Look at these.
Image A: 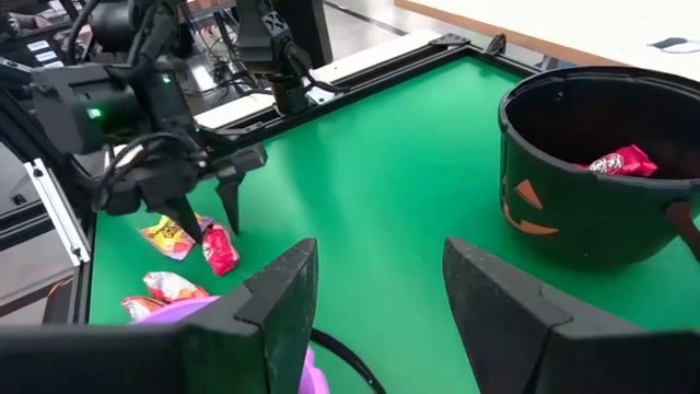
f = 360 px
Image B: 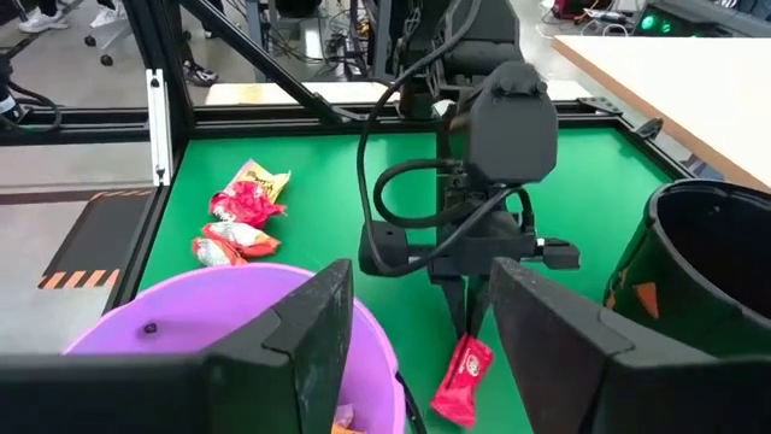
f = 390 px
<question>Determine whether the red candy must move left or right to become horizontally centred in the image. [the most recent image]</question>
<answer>right</answer>
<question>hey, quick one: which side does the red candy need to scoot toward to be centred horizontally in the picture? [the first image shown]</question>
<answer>right</answer>
